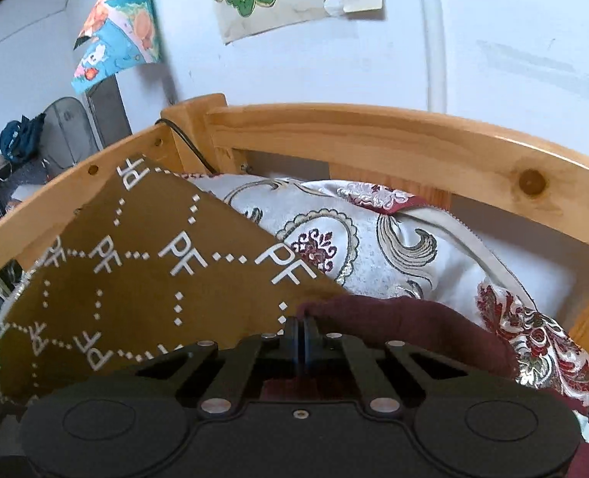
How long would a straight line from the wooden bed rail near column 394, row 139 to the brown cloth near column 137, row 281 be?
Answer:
222 mm.
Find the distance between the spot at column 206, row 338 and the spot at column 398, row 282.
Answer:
138 mm.
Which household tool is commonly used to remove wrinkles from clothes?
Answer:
An iron
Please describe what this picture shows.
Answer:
A black gripper is in the foreground before a brown patterned item, a dark maroon cloth and a silvery ornate fabric, with a wooden frame and a pale wall behind them.
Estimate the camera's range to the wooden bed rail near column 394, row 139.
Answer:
208 mm.
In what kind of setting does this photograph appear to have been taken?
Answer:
Indoors, at a bed or couch
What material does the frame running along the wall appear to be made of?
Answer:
It appears to be made of wood.
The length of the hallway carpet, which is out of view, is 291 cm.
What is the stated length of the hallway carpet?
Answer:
291 cm
